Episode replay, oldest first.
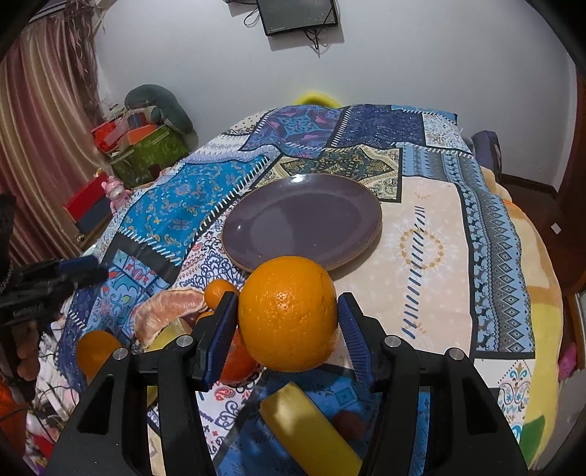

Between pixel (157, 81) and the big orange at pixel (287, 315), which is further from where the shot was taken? Pixel (157, 81)
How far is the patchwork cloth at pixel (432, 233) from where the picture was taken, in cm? 22.3 cm
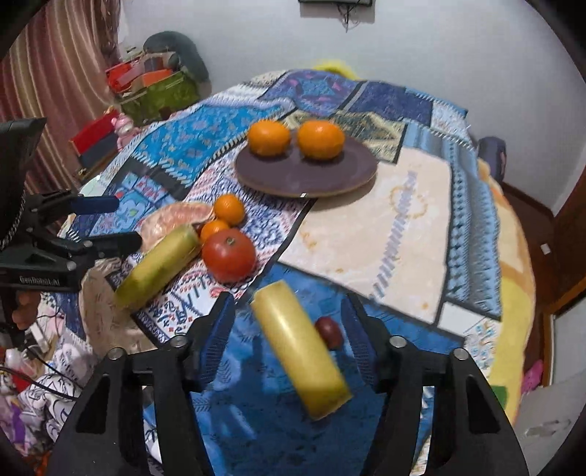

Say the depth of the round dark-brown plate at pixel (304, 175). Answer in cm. 28.3 cm
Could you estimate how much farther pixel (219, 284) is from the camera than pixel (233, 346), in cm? 3.4 cm
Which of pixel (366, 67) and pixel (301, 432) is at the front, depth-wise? Pixel (301, 432)
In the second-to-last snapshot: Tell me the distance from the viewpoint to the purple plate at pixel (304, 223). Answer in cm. 27.9 cm
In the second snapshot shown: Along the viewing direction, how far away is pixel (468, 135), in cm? 35.1 cm
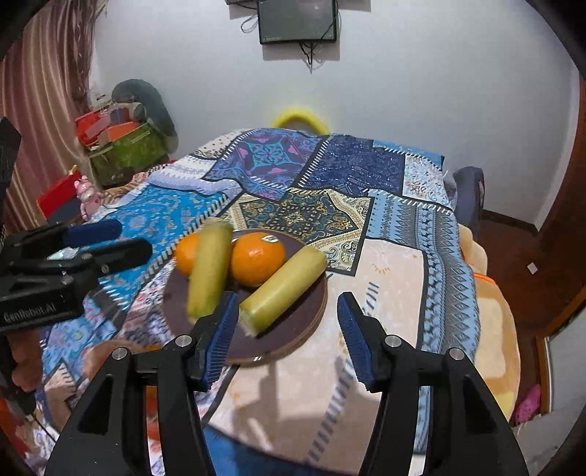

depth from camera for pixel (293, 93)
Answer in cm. 105.8 cm
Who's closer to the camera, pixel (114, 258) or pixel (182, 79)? Pixel (114, 258)
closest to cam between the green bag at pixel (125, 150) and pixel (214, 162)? Pixel (214, 162)
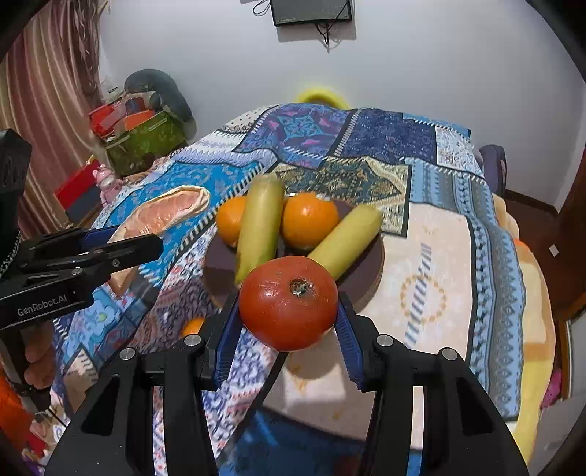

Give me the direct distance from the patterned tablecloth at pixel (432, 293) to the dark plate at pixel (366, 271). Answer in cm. 7.6 cm
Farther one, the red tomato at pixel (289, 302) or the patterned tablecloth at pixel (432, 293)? The patterned tablecloth
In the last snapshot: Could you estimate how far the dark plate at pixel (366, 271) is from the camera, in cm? 20.3 cm
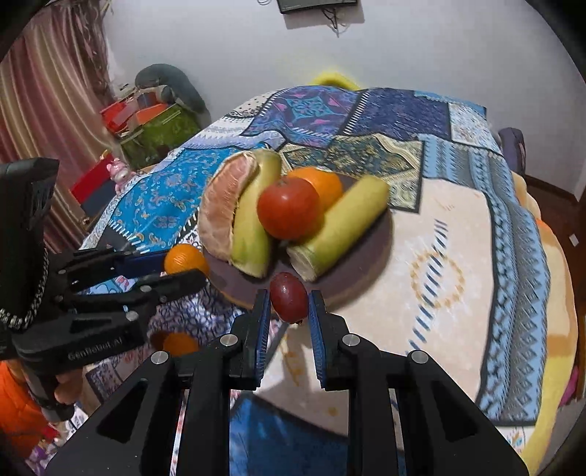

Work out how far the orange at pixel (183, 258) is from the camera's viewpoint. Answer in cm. 15.7 cm
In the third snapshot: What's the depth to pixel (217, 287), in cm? 21.5 cm
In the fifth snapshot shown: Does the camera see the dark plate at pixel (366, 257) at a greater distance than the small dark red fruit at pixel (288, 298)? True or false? True
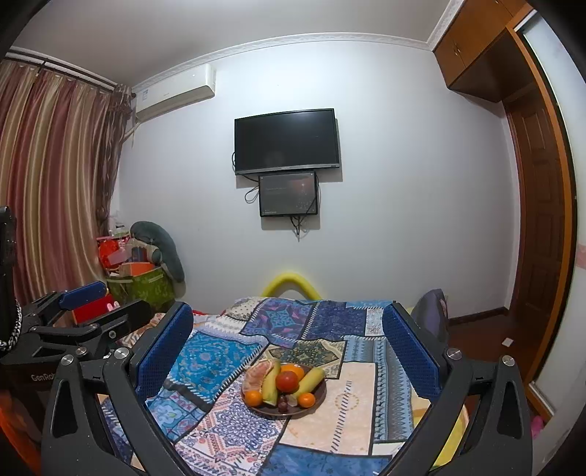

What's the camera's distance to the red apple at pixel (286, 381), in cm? 39.8 cm
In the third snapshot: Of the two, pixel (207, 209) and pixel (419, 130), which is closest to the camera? Pixel (207, 209)
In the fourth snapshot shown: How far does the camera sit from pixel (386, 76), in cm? 86.1 cm
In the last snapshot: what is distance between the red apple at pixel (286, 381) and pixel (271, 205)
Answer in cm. 122.7 cm
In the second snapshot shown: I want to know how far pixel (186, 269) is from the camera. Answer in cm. 21.2 cm
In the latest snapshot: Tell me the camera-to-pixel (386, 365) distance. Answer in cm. 48.1 cm
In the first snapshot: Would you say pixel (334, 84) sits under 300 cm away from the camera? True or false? True
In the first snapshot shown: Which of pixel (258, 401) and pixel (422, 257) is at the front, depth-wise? Pixel (258, 401)
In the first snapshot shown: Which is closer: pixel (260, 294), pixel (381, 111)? Pixel (260, 294)
